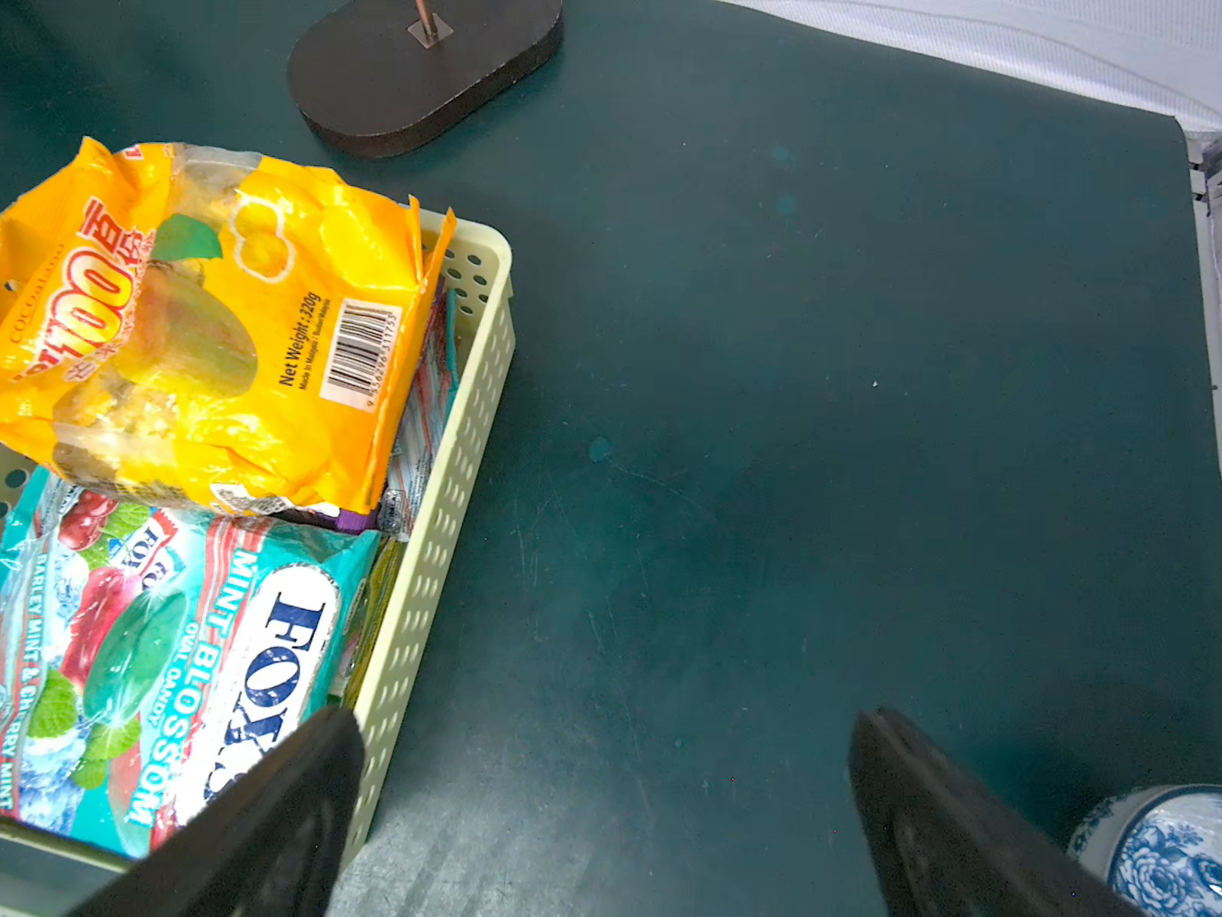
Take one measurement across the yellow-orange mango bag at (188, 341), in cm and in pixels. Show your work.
Actual size ≈ 14.1 cm
Endpoints: (144, 501), (241, 153)
Apparent size = √((241 − 144)² + (501 − 153)²) = 361 px
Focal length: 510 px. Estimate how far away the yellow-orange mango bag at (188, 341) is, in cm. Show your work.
Distance from the camera = focal length × actual size ÷ apparent size = 510 × 14.1 ÷ 361 = 19.9 cm
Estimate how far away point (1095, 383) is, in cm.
34.7
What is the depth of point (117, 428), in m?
0.19
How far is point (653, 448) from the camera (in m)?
0.32
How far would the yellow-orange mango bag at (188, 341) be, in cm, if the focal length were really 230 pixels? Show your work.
Distance from the camera = focal length × actual size ÷ apparent size = 230 × 14.1 ÷ 361 = 9.0 cm
